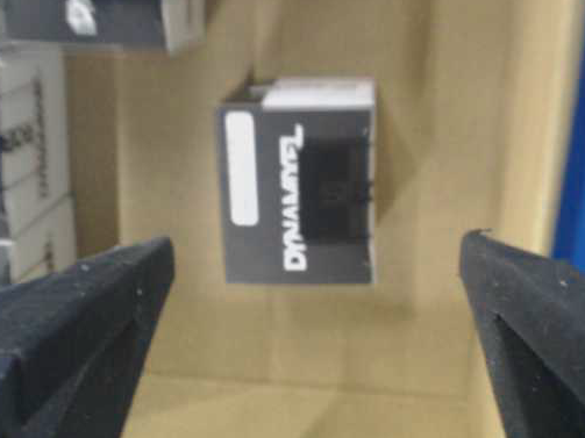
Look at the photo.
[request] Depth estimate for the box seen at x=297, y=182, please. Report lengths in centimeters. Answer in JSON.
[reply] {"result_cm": 23.4}
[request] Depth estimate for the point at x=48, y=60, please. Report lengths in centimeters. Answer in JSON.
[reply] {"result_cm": 27.1}
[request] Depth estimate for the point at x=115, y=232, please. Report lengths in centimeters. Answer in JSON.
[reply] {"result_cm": 30.2}
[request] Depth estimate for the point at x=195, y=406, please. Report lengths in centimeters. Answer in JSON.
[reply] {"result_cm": 30.0}
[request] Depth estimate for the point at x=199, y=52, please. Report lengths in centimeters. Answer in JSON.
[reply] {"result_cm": 27.8}
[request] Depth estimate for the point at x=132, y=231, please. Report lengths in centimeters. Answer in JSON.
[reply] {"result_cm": 30.2}
